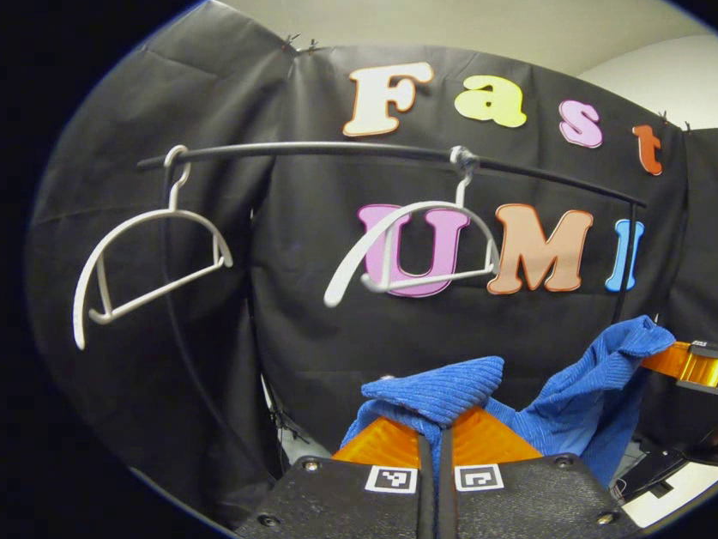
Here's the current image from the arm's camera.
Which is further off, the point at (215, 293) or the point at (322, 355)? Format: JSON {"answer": "point at (322, 355)"}
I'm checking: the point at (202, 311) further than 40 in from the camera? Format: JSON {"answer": false}
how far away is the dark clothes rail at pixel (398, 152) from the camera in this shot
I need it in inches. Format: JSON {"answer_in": 11.6}
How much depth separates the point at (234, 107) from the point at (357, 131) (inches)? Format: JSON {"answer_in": 5.6}
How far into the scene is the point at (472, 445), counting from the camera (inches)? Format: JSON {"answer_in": 3.1}
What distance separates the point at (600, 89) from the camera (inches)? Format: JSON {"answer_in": 19.8}
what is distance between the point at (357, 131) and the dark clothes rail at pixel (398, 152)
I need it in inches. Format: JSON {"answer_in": 20.3}
